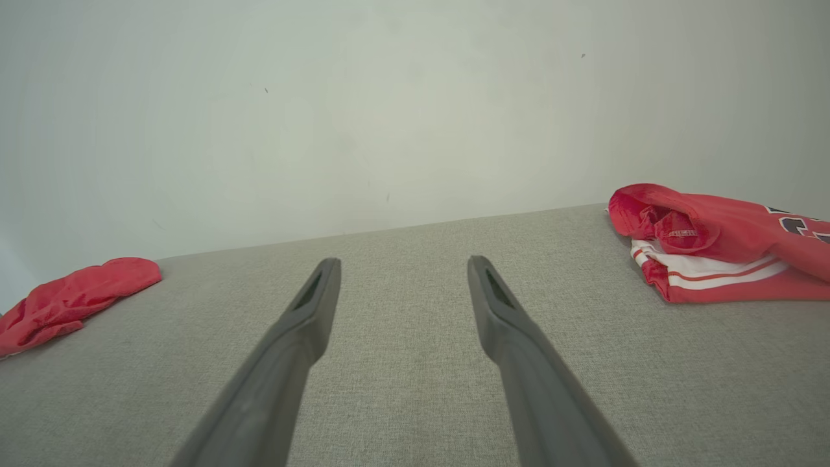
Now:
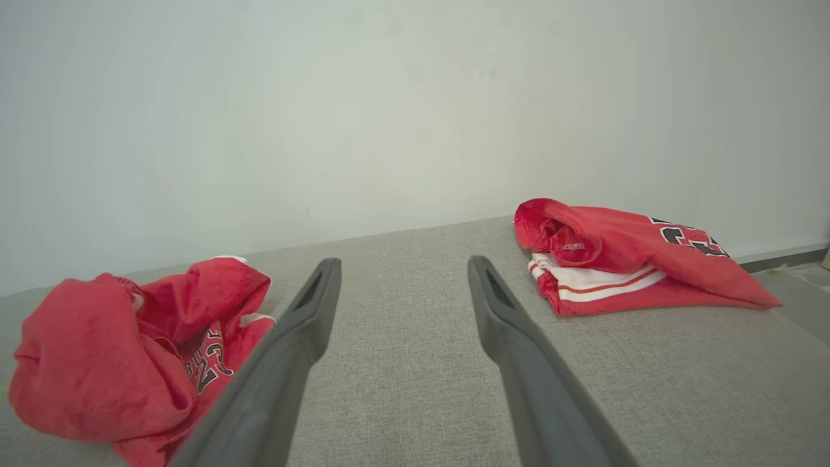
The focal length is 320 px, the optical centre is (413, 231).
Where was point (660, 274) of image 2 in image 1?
[782, 264]
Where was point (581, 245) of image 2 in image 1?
[692, 232]
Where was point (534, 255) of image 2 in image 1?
[635, 242]
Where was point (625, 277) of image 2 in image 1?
[741, 267]
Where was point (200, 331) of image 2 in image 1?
hidden
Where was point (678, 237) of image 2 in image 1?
[800, 228]
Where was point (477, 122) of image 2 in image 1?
[562, 108]
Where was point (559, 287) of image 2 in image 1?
[669, 273]
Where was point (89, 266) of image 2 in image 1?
[197, 242]
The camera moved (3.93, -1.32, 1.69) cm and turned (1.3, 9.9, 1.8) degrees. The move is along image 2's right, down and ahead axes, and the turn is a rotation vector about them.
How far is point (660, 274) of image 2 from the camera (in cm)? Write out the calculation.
Same point in image 1: (782, 264)
Lens distortion: too large to triangulate
Estimated depth ~ 29.1 cm
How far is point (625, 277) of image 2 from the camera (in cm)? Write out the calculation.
Same point in image 1: (741, 267)
Lens distortion: too large to triangulate
Estimated depth ~ 29.2 cm
